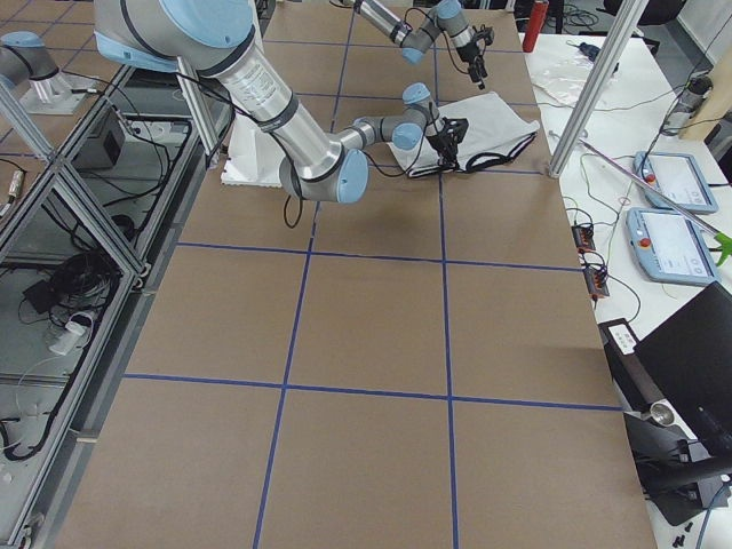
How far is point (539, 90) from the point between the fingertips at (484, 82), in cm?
45.7
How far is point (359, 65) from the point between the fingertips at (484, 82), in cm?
56.5
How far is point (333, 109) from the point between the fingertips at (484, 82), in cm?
58.7
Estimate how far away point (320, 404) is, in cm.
99.8
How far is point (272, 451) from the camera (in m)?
0.938
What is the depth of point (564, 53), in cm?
211.2
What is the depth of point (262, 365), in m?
1.054
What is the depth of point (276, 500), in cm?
88.5
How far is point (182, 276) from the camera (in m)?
1.204
